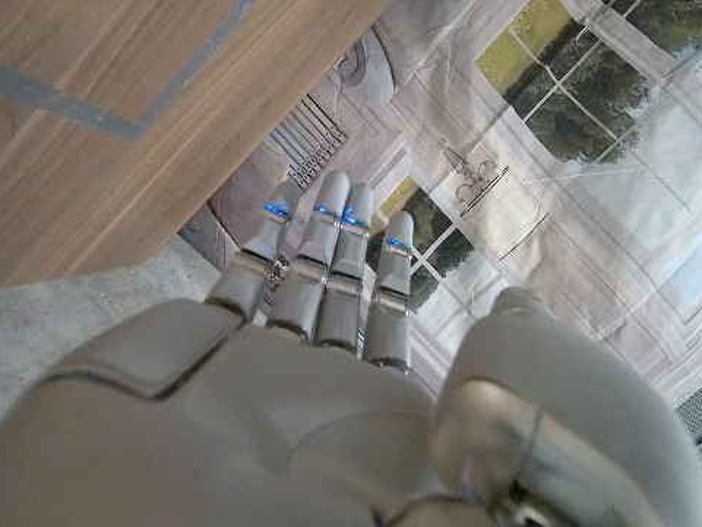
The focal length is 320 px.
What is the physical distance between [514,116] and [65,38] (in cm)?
59.0

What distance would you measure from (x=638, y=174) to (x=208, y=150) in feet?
2.188

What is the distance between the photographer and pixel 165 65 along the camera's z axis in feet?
0.990

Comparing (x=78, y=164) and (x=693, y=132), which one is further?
(x=693, y=132)

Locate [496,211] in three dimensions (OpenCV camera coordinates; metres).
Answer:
(0.263, -0.086, 0.590)

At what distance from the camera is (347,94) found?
589 mm

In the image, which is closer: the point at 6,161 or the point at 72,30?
the point at 72,30

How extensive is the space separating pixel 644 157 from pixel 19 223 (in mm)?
819

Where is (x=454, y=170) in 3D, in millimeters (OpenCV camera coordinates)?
(187, -155, 594)

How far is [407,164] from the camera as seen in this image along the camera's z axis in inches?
23.74

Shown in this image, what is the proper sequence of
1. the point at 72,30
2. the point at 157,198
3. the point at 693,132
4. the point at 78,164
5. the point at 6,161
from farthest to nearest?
the point at 693,132 > the point at 157,198 > the point at 78,164 > the point at 6,161 > the point at 72,30

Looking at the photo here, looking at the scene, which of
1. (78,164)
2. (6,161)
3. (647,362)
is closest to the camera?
(6,161)

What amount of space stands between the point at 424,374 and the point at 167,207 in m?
0.546

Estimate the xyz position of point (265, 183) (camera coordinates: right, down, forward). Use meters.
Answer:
(-0.157, -0.134, 0.602)

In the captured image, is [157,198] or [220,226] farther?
[220,226]

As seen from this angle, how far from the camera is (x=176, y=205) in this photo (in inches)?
20.28

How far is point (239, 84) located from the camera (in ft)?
1.323

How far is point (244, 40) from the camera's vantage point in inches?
14.02

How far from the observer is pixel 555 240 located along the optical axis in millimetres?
580

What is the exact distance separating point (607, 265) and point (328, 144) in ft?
1.716

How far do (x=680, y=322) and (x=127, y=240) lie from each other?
2.994 ft

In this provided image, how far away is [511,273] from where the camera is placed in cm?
60.6

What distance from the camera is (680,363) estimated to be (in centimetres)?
57.4
